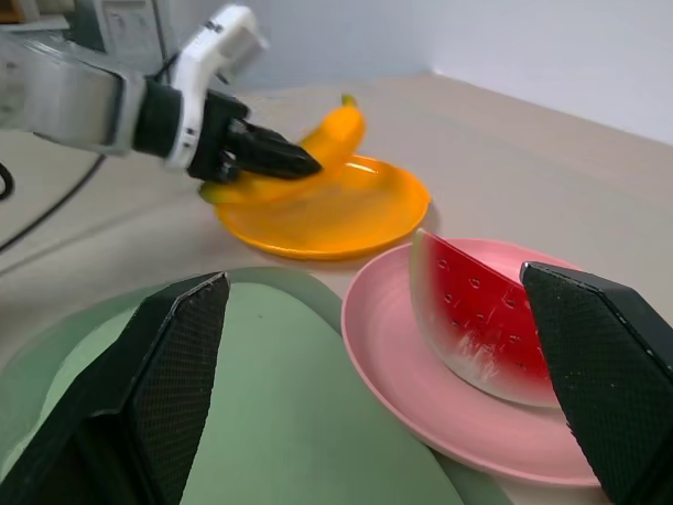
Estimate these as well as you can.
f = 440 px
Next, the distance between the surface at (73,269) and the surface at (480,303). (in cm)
About 29.2 cm apart.
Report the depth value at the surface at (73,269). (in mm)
About 327 mm.
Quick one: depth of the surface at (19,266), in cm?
Depth: 32.9 cm.
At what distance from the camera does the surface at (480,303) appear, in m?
0.224 m or so.
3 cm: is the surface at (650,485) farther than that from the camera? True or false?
true
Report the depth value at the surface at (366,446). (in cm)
21.0 cm, roughly.
